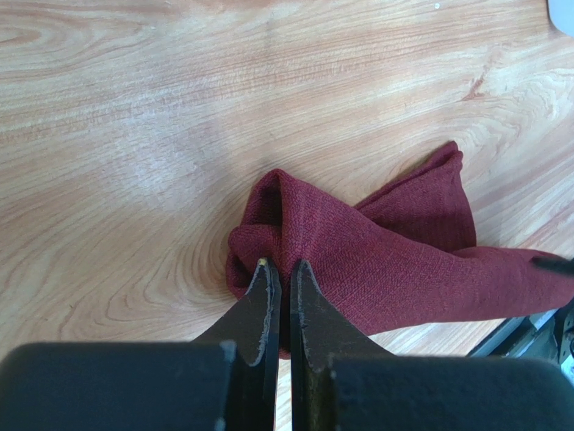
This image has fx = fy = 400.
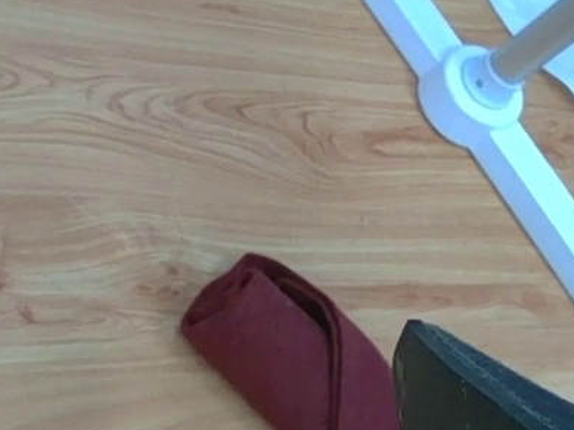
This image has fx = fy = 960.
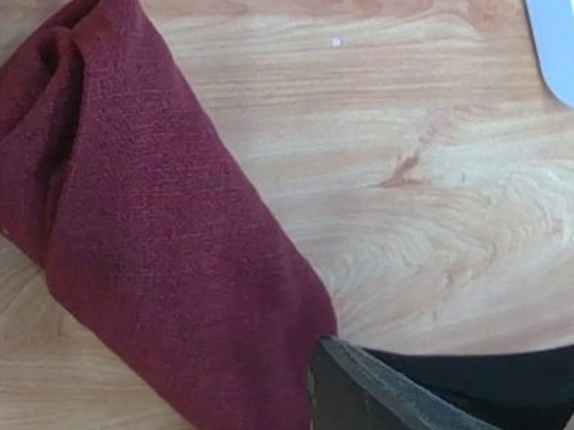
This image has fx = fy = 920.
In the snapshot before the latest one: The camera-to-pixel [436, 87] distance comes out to 23 in.
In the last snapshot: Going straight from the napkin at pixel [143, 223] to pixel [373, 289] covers 5 in.
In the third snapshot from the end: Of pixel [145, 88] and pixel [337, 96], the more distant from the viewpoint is pixel [337, 96].
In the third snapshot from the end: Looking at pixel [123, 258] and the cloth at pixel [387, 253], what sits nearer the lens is pixel [123, 258].
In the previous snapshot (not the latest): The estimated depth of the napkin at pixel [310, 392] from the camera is 17 in.
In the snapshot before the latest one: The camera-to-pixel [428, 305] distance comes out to 21 in.
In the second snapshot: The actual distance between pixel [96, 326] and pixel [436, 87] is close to 10 in.
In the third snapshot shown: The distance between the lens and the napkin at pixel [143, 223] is 9 in.
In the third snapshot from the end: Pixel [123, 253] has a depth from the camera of 5 in.
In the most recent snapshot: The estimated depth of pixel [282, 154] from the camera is 12 in.
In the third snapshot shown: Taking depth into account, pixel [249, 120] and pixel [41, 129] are 4 in apart.
